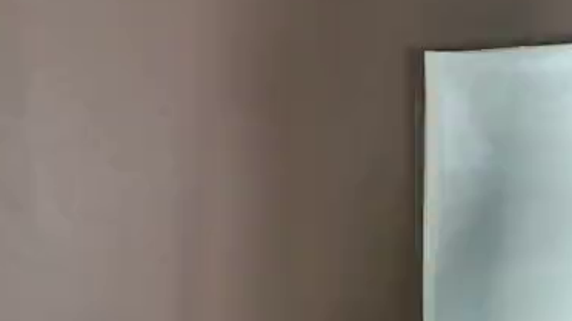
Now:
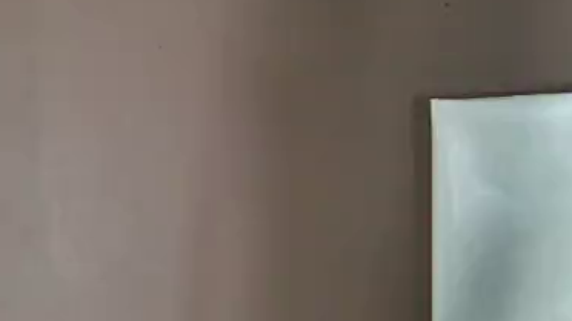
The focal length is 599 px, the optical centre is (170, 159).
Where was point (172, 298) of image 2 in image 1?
[161, 258]
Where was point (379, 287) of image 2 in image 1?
[369, 245]
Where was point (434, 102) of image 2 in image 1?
[428, 54]
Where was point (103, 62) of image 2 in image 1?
[87, 16]
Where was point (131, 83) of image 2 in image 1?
[116, 38]
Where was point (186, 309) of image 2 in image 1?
[175, 269]
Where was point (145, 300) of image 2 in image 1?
[133, 260]
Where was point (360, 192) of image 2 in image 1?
[351, 149]
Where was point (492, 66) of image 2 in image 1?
[487, 18]
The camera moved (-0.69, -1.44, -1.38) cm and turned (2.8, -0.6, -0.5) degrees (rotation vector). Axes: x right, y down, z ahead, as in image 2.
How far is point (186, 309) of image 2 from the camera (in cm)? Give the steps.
Match in image 1: (175, 269)
Lens distortion: small
Corrected for the turn = (175, 269) rotated by (-2.8, 0.6, 0.5) degrees = (180, 300)
Disparity in y = 300 - 309 = -9 px, too small to triangulate
Estimated depth ≈ 65.2 cm
